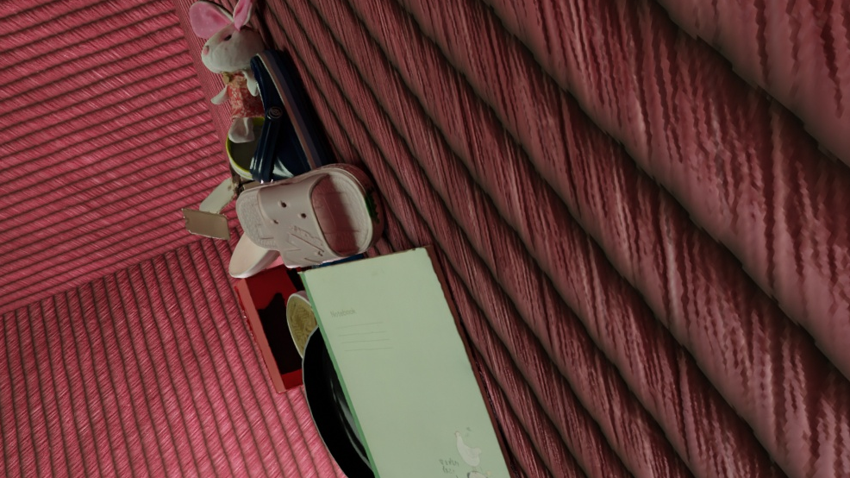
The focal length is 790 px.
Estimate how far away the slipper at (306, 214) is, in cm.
81.6
